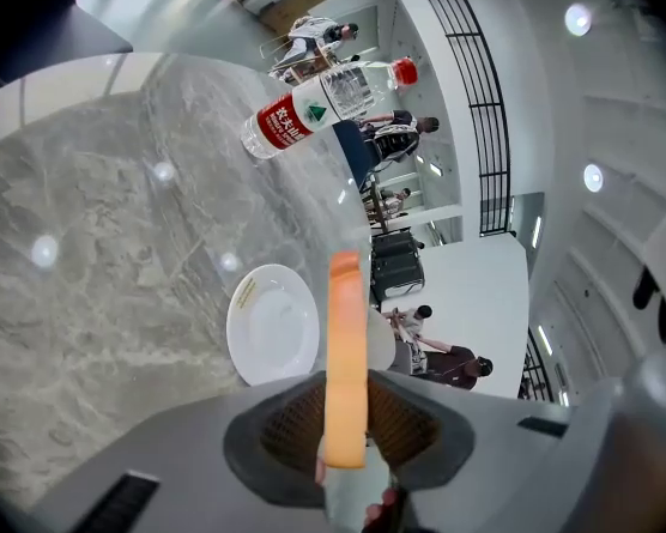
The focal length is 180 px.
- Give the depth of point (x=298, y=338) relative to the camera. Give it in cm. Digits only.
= 23
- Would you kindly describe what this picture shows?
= A gripper holds an orange, elongated object near a marble-patterned table with a white plate and a water bottle on it, while several people are in the background of a bright indoor space.
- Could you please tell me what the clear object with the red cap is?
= A plastic water bottle.
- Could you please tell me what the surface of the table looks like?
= It is a grey, marble-patterned surface with a shiny finish.
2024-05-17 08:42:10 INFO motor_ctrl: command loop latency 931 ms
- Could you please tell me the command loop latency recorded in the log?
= 931 ms
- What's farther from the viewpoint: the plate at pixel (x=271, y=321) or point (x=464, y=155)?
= point (x=464, y=155)
